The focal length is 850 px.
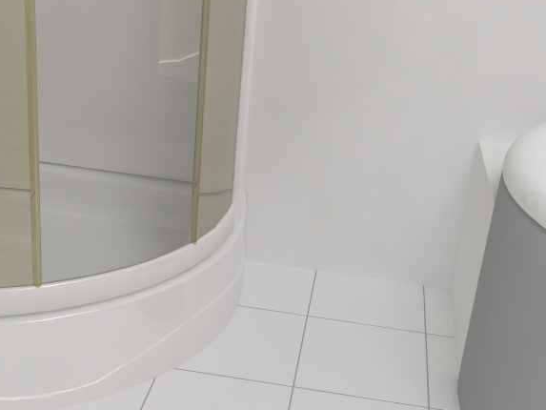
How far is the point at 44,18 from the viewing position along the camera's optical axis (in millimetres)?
2409

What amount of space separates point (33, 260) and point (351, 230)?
1063 mm

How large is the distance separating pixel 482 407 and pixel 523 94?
2.93 ft

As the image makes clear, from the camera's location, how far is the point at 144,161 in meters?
2.55

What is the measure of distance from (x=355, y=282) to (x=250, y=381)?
0.61m

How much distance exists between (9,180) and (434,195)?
4.14 ft

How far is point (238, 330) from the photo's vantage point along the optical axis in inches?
89.9

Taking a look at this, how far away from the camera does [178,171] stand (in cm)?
254

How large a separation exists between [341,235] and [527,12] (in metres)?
0.84

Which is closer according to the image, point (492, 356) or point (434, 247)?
point (492, 356)

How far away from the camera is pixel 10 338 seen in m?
1.82

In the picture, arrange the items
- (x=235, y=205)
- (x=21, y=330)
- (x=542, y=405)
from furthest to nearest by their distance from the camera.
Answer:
(x=235, y=205)
(x=21, y=330)
(x=542, y=405)

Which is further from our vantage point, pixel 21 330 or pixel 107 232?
pixel 107 232

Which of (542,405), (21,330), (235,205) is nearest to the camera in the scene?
(542,405)

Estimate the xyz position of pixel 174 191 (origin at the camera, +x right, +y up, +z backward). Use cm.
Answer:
(-29, 4, -252)

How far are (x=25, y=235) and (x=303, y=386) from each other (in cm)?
77

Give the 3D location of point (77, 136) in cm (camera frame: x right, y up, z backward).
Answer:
(-58, 20, -254)

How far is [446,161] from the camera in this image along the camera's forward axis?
7.95 ft

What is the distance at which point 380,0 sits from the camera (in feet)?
7.43

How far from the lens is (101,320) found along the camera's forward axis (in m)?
1.90

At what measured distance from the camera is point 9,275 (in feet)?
5.88

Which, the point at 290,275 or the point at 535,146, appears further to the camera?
the point at 290,275

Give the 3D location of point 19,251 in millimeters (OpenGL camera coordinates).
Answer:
(-527, -96, -1775)
